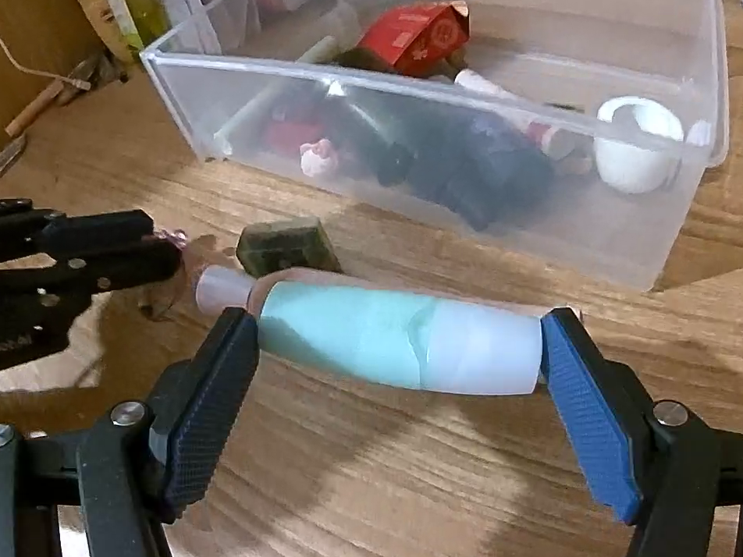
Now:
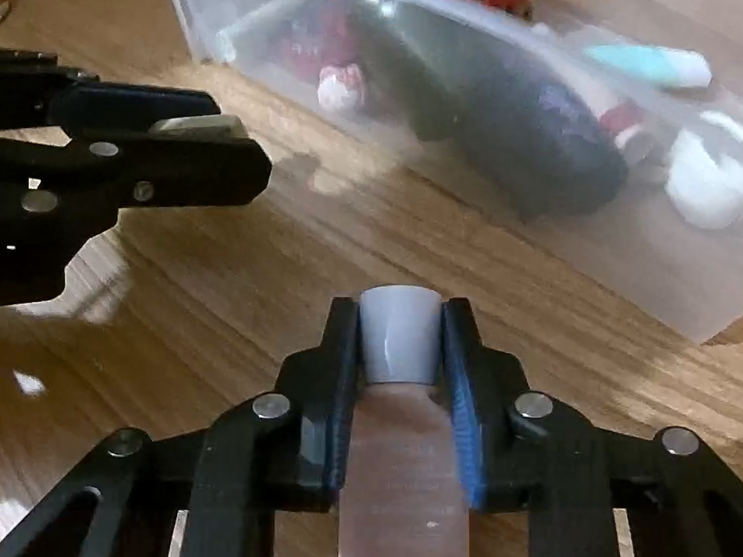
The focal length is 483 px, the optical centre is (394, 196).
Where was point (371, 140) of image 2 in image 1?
[349, 194]
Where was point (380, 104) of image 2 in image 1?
[350, 164]
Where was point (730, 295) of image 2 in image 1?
[647, 240]
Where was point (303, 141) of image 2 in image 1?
[297, 206]
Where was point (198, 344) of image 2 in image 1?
hidden
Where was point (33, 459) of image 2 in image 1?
hidden
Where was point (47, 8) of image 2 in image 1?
[62, 136]
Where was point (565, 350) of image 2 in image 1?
hidden
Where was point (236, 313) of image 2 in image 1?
hidden
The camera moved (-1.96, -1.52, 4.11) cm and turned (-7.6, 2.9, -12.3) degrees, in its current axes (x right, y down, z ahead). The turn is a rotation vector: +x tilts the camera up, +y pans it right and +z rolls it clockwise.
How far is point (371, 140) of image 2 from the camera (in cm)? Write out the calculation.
Same point in image 1: (349, 194)
Lens distortion: small
Corrected for the turn = (349, 194) rotated by (7.6, -2.9, 12.3) degrees = (332, 117)
Shift in x = 332 − 371 = -39 px
Pixels from centre = 332 − 394 = -62 px
Depth = (focal length × move right − pixels from centre × move ahead) ÷ shift = (483 × (-1.96) − (-62) × 4.11) ÷ (-39) = (-946.68 − (-254.82)) ÷ (-39) = -691.86 ÷ (-39) = 17.7 cm
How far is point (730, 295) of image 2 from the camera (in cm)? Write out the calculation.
Same point in image 1: (647, 240)
Lens distortion: too large to triangulate
Estimated depth ≈ 10.7 cm
